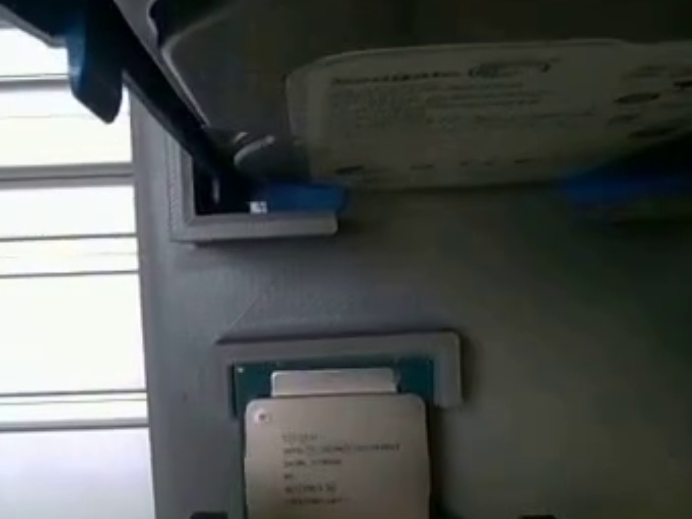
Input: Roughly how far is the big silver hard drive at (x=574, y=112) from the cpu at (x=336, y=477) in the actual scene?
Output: about 10.3 centimetres
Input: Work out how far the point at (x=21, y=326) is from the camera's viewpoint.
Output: about 19.5 centimetres
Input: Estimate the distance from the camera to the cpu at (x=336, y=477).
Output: about 17.8 centimetres
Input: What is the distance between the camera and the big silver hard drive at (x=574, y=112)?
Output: about 10.7 centimetres
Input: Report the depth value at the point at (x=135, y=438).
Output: about 19.6 centimetres
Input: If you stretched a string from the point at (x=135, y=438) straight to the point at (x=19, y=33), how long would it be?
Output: about 10.4 centimetres
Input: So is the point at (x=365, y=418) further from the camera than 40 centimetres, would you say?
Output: no
